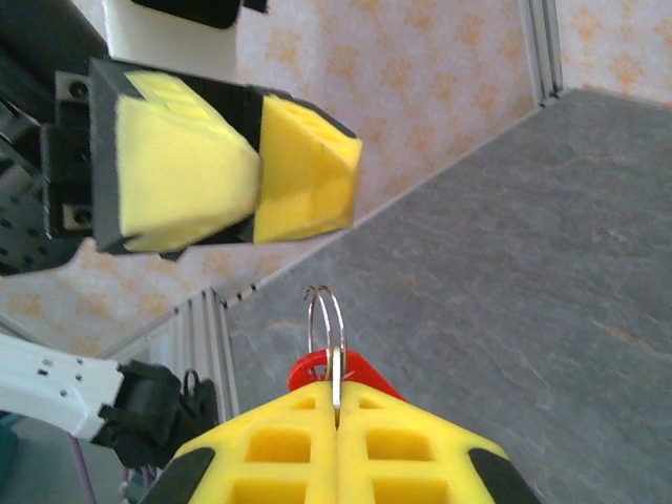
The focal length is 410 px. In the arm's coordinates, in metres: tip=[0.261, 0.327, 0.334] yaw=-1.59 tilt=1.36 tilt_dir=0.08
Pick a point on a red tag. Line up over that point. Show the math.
Red tag: at (360, 372)
Spot straight below the gripper: (341, 403)
Offset right in the image ≈ 0.001 m
Offset up in the image ≈ 0.014 m
Image right, in the arm's axes = (cos(yaw), sin(yaw)) = (cos(-1.59), sin(-1.59)) = (-0.019, -1.000)
Image up, in the arm's axes = (-sin(yaw), cos(yaw)) = (1.000, -0.019)
Move = offset right × image right + offset up × image up = 0.001 × (-0.019, -1.000) + 0.014 × (1.000, -0.019) = (0.014, -0.001) m
Goal = tip + move = (0.261, 0.327) + (0.014, -0.001) = (0.275, 0.326) m
Distance to move = √(0.014² + (-0.001)²) = 0.014 m
Lined up before moving (within 0.02 m)? 0.014 < 0.02, so yes
